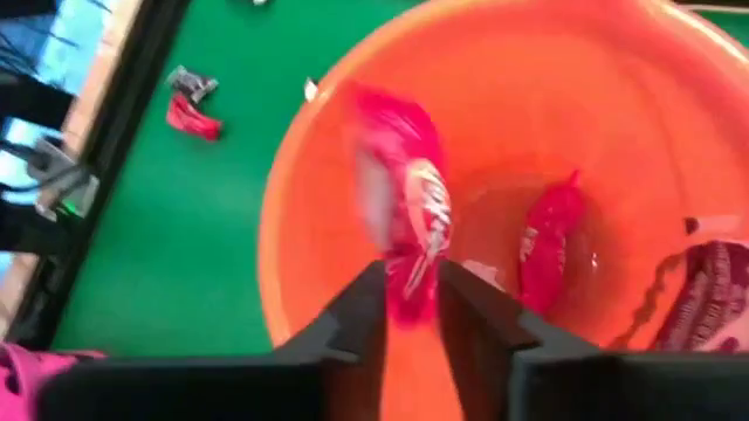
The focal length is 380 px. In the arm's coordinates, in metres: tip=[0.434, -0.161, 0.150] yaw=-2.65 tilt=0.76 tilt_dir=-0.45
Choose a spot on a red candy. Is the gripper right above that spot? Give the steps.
Red candy: at (405, 216)
Spot straight below the gripper: (426, 276)
Error right in the picture ≈ -0.004 m
Error up in the picture ≈ 0.018 m
Picture right, in the arm's axes = (cos(yaw), sin(yaw)) = (cos(-2.65), sin(-2.65)) = (-0.882, -0.472)
Picture up, in the arm's axes = (-sin(yaw), cos(yaw)) = (0.472, -0.882)
Move = error right × picture right + error up × picture up = -0.004 × (-0.882, -0.472) + 0.018 × (0.472, -0.882) = (0.012, -0.014) m
New position = tip + move = (0.434, -0.161) + (0.012, -0.014) = (0.446, -0.175) m
Distance to move = √(0.012² + (-0.014)²) = 0.018 m
Lined up (within 0.02 m)? 0.018 < 0.02, so yes
